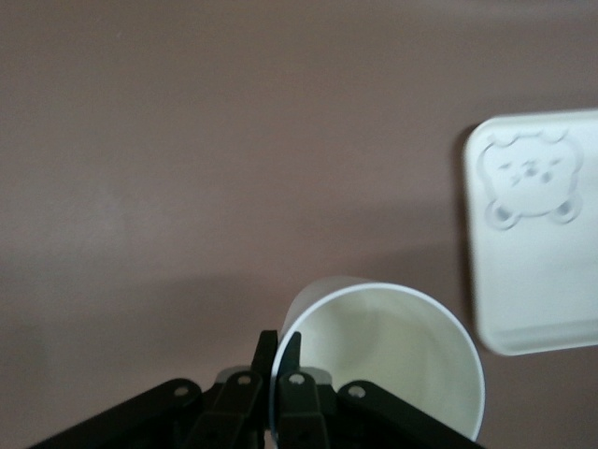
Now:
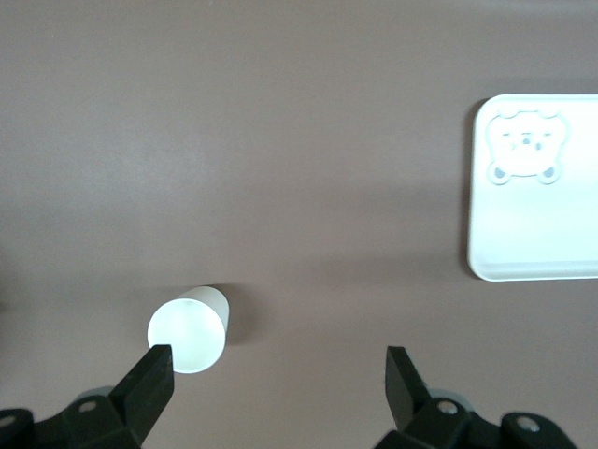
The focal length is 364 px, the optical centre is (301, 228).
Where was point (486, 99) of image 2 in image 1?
[475, 125]
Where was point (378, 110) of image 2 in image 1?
[342, 149]
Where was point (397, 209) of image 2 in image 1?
[378, 271]
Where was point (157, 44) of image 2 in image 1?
[50, 89]
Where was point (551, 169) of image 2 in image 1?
[567, 204]
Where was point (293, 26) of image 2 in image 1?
[225, 55]
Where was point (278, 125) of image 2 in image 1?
[215, 178]
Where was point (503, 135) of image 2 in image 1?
[500, 167]
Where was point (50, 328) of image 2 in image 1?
out of view
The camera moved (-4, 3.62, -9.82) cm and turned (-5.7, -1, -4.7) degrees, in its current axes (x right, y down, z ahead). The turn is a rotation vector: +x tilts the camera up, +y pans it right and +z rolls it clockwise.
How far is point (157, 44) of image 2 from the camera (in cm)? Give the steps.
Same point in image 1: (50, 89)
Lens distortion: small
Corrected for the turn = (50, 89) rotated by (5.7, 1, 4.7) degrees = (62, 27)
Parallax in x = 62 − 157 = -95 px
Pixels from centre = 62 − 301 = -239 px
Depth = (focal length × move right − pixels from centre × move ahead) / parallax = (364 × (-4) − (-239) × (-9.82)) / (-95) = (-1456 − 2346.98) / (-95) = -3802.98 / (-95) = 40.0 cm
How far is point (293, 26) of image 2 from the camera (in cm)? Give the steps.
Same point in image 1: (225, 55)
Lens distortion: small
Corrected for the turn = (225, 55) rotated by (5.7, 1, 4.7) degrees = (244, 3)
Parallax in x = 244 − 293 = -49 px
Pixels from centre = 244 − 301 = -57 px
Depth = (focal length × move right − pixels from centre × move ahead) / parallax = (364 × (-4) − (-57) × (-9.82)) / (-49) = (-1456 − 559.74) / (-49) = -2015.74 / (-49) = 41.1 cm
